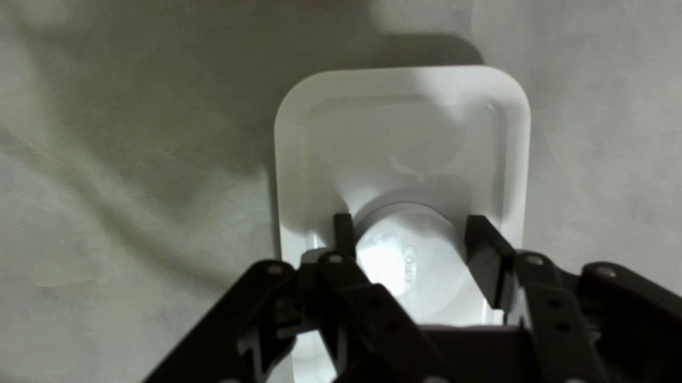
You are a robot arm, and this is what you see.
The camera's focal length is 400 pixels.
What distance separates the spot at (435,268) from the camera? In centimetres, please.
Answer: 19.1
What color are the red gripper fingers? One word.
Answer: Black
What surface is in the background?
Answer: A smooth, mottled grey surface
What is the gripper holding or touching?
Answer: A round white object is between its fingers.
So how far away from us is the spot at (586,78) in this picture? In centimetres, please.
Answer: 19.5
